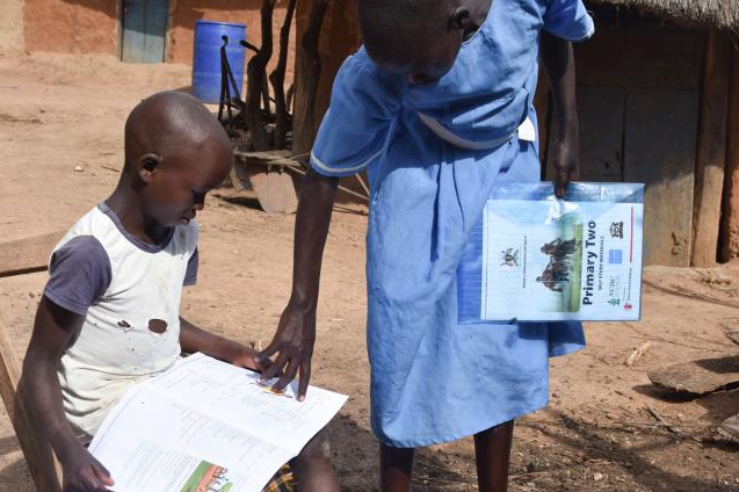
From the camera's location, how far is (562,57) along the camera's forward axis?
2672 mm

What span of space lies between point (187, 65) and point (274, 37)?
4.78 feet

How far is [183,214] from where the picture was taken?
227 cm

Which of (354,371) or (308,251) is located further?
(354,371)

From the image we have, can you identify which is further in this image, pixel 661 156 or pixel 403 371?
pixel 661 156

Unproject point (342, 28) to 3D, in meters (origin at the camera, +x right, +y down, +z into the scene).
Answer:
(-0.22, -1.80, 8.83)

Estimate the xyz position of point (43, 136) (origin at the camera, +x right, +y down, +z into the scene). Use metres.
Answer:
(-3.18, -1.07, 10.38)

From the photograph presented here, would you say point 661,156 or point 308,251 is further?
point 661,156

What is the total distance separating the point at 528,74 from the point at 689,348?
10.8 feet

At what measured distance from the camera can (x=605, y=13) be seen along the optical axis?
7535 mm

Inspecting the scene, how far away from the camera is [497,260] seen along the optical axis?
8.25 feet

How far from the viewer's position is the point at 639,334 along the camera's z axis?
18.4 ft

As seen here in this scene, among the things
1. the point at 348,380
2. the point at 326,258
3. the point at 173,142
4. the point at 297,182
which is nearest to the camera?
the point at 173,142

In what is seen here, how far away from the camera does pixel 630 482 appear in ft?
11.8

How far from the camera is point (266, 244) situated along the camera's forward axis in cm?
714

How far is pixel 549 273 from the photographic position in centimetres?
253

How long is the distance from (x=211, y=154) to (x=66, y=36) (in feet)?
46.5

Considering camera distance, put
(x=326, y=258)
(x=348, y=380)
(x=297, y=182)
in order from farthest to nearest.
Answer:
1. (x=297, y=182)
2. (x=326, y=258)
3. (x=348, y=380)

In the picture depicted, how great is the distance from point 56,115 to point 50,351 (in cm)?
1005

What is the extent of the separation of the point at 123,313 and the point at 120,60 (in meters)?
14.2

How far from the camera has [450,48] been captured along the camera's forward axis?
2.18m

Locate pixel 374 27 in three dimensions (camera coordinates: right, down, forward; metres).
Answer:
(0.01, -0.43, 2.08)

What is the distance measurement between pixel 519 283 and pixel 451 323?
7.2 inches
